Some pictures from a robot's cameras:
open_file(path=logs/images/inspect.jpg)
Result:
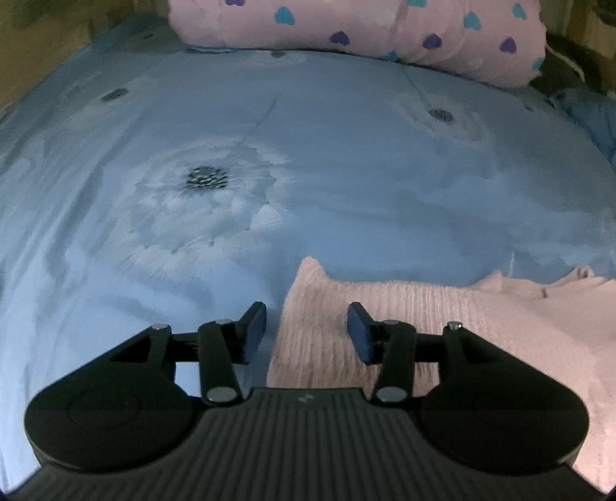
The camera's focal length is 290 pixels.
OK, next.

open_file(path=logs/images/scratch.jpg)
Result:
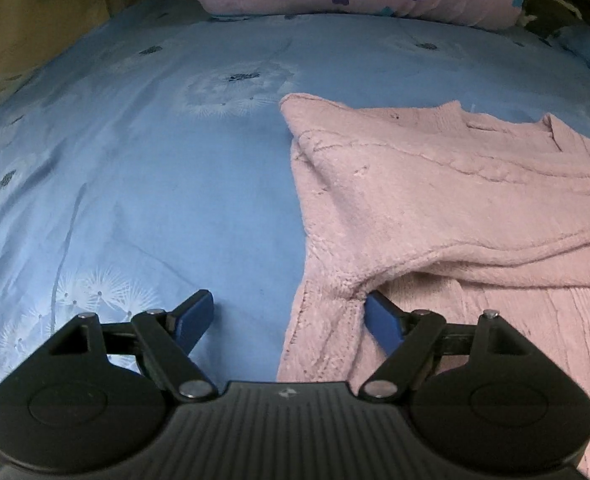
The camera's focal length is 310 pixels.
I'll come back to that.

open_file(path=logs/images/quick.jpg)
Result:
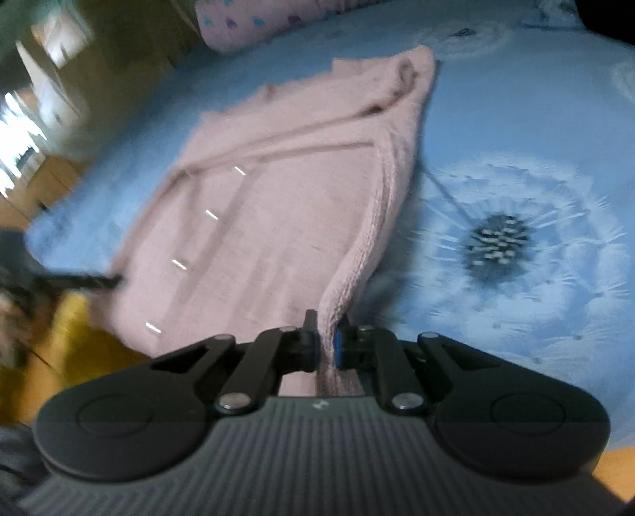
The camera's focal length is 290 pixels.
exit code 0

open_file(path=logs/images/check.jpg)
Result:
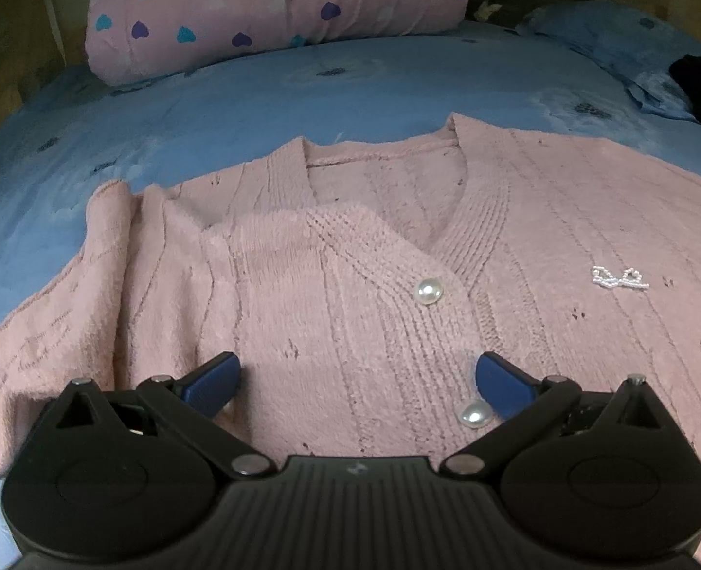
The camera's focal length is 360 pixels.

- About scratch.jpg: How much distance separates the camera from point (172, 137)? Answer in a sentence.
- Relative to the camera, point (172, 137) sits at a depth of 29.8 cm.
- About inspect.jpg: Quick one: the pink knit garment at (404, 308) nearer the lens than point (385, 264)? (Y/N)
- Y
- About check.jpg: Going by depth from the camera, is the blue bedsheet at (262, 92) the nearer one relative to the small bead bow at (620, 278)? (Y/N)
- N
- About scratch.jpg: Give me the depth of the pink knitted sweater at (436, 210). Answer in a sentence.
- The pink knitted sweater at (436, 210) lies at roughly 16.4 cm from the camera.
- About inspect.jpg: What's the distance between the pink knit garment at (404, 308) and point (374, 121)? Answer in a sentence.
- The estimated distance from point (374, 121) to the pink knit garment at (404, 308) is 26.5 cm.
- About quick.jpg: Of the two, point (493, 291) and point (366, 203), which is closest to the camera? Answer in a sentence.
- Between point (493, 291) and point (366, 203), the one more in the foreground is point (493, 291).
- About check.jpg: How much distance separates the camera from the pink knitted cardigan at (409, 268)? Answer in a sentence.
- From the look of it, the pink knitted cardigan at (409, 268) is 17.7 cm from the camera.
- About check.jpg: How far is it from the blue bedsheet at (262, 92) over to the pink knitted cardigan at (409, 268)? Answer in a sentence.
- In the real scene, the blue bedsheet at (262, 92) and the pink knitted cardigan at (409, 268) are separated by 40.2 cm, point to point.
